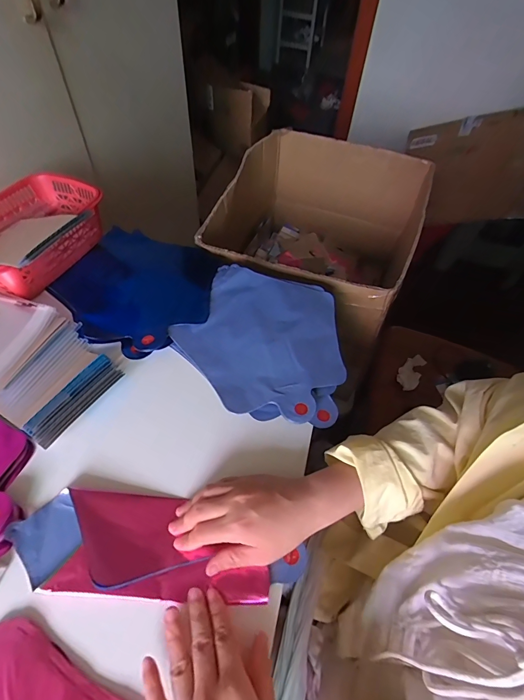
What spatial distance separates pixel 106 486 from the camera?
0.375 meters

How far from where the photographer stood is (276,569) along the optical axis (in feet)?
1.118

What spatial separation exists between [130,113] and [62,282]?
0.694 m

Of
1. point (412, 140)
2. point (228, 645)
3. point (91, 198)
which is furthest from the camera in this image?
point (412, 140)

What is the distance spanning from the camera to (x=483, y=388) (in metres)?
0.369

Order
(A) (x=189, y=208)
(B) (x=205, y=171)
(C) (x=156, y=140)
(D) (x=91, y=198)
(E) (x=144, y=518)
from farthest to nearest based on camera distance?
(B) (x=205, y=171)
(A) (x=189, y=208)
(C) (x=156, y=140)
(D) (x=91, y=198)
(E) (x=144, y=518)

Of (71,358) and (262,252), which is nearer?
(71,358)

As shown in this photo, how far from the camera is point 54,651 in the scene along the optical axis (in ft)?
0.976

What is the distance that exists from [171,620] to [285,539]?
0.374 feet

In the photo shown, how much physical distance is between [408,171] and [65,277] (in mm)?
837

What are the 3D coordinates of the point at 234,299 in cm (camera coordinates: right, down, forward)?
(-4.1, -7.5, 53.0)

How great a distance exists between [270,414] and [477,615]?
0.256 m

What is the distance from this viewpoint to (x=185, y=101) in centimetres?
103.6

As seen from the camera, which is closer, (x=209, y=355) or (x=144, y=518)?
(x=144, y=518)

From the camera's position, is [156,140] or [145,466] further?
[156,140]

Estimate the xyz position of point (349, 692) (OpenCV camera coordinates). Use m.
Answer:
(0.096, 0.375, 0.394)

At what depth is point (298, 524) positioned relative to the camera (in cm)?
33.0

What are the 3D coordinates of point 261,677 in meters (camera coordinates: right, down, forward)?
(-0.001, 0.257, 0.281)

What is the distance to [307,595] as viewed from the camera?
1.532 feet

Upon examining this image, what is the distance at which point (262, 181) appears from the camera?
0.957 meters

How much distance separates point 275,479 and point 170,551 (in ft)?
0.393

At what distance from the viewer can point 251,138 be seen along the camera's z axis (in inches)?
67.67

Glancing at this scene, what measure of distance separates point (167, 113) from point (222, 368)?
92.3 centimetres
